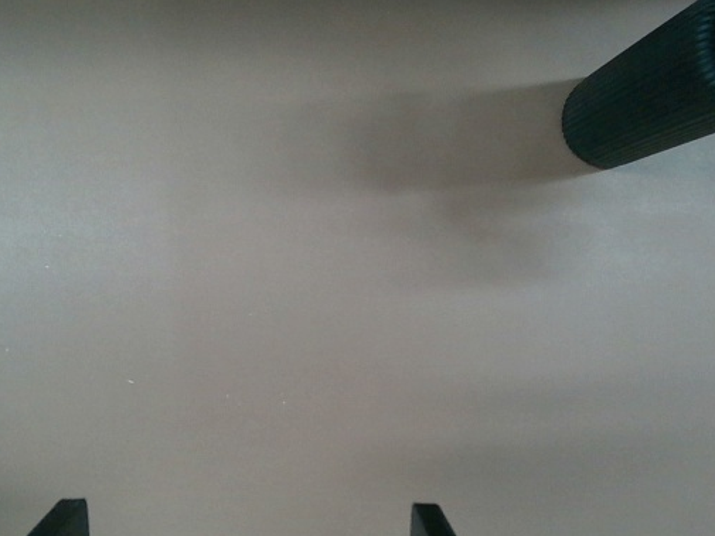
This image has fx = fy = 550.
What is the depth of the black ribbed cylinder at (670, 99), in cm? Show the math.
True size ≈ 9.0 cm
Endpoints: (634, 45), (697, 138)
Apparent size = sqrt((697 - 634)^2 + (138 - 45)^2) = 112 px
Distance = focal length * true size / apparent size = 550 * 9.0 / 112 = 44.2 cm
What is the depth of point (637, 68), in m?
0.430
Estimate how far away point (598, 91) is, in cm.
48.8
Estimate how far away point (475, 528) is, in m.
0.582
